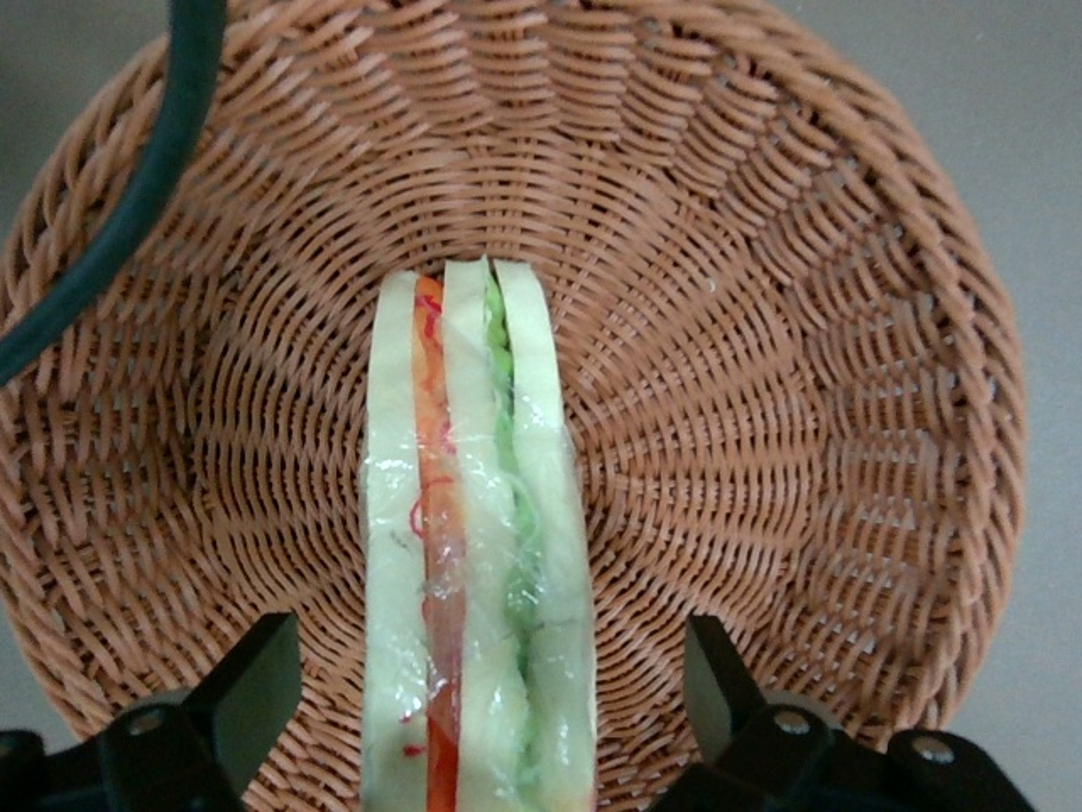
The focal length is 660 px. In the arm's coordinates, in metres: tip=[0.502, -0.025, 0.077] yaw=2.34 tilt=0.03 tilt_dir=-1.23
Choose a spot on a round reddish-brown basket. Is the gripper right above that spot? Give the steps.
Round reddish-brown basket: at (786, 337)
Where the gripper would land: (496, 624)
Error right in the picture: about 0.089 m
Error up in the picture: about 0.068 m
Picture right, in the arm's axes = (cos(yaw), sin(yaw)) = (cos(2.34), sin(2.34)) = (-0.696, 0.718)
Picture up, in the arm's axes = (-sin(yaw), cos(yaw)) = (-0.718, -0.696)
Move = error right * picture right + error up * picture up = 0.089 * (-0.696, 0.718) + 0.068 * (-0.718, -0.696) = (-0.111, 0.017) m
Target = tip + move = (0.502, -0.025) + (-0.111, 0.017) = (0.391, -0.008) m
Distance to move = sqrt((-0.111)^2 + 0.017^2) = 0.112 m
Lined up (within 0.02 m)? 0.112 >= 0.02, so no
